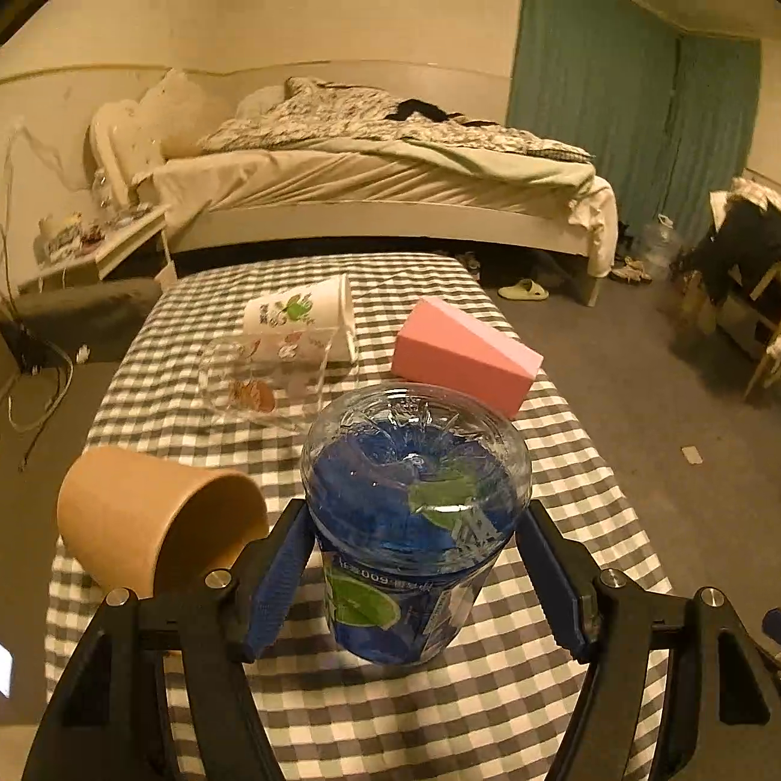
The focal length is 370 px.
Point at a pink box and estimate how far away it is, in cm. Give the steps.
Pixel: (446, 348)
Edges: (401, 328), (527, 391)
Size in pixels = √((527 - 401)² + (391 - 328)²) = 141 px
Actual size ≈ 9.6 cm
Distance = focal length × actual size / size in pixels = 370 × 9.6 / 141 = 25.2 cm
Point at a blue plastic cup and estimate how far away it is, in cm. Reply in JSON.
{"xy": [416, 478], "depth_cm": 9.6}
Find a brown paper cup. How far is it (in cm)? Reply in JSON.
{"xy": [142, 521], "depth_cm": 10.3}
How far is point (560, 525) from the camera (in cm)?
21.1
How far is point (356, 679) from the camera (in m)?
0.141
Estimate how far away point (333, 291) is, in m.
0.256
